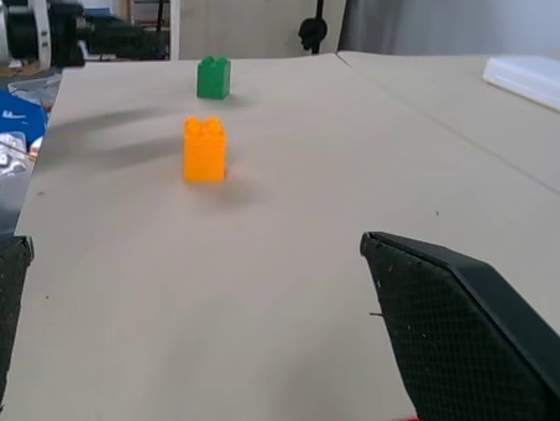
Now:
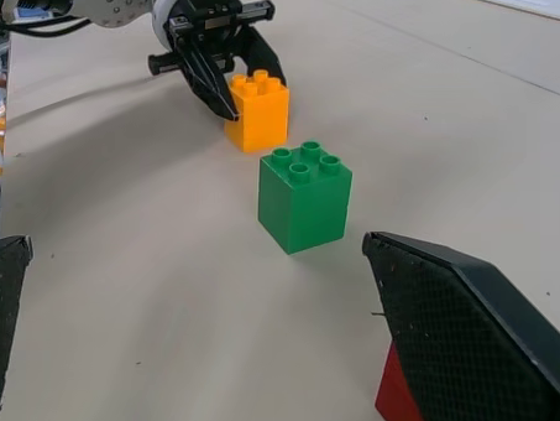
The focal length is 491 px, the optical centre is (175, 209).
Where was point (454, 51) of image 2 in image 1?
[480, 145]
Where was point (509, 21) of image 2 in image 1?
[545, 122]
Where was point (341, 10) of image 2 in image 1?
[379, 89]
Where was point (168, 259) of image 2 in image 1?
[153, 309]
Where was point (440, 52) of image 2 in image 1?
[466, 144]
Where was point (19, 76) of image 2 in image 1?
[61, 112]
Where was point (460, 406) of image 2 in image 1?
on the gripper
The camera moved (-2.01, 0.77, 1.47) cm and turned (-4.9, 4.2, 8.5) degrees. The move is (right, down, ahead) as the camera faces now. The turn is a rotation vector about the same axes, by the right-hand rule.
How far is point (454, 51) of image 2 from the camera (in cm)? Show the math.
Match in image 1: (480, 145)
Lens distortion: small
Corrected for the turn = (480, 145) rotated by (4.9, -4.2, -8.5) degrees = (422, 64)
Parallax in x = 422 − 454 = -32 px
Pixels from centre = 422 − 175 = 247 px
Depth = (focal length × move right − pixels from centre × move ahead) / parallax = (491 × (-2.01) − 247 × 1.47) / (-32) = (-986.91 − 363.09) / (-32) = -1350 / (-32) = 42.2 cm
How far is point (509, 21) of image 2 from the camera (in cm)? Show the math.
Match in image 1: (545, 122)
Lens distortion: too large to triangulate
Depth ≈ 48.9 cm
